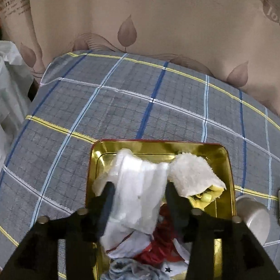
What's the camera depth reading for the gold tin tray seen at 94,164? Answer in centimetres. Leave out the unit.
14.6
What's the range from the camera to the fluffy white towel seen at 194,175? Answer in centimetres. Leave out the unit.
14.9
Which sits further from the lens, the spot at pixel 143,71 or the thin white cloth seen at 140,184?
spot at pixel 143,71
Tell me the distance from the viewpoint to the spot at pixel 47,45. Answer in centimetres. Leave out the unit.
22.8
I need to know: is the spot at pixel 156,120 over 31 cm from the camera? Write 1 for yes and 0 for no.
0
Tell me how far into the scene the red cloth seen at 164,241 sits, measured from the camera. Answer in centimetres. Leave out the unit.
10.1
